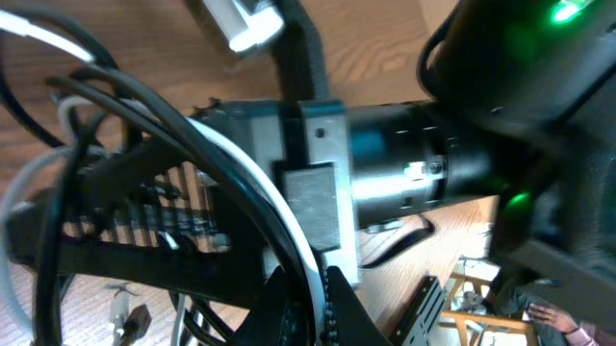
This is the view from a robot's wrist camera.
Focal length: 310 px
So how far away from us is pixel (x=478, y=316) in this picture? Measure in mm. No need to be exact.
Roughly 1642 mm.
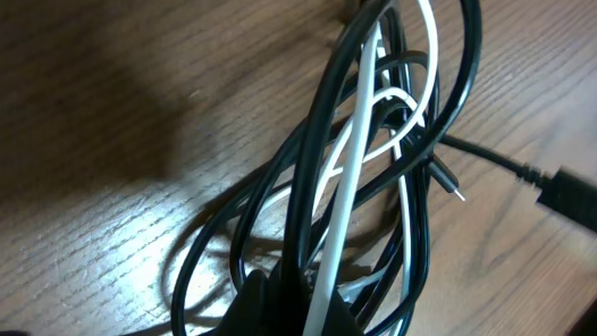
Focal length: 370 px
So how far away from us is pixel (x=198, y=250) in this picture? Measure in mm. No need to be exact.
Roughly 132 mm.
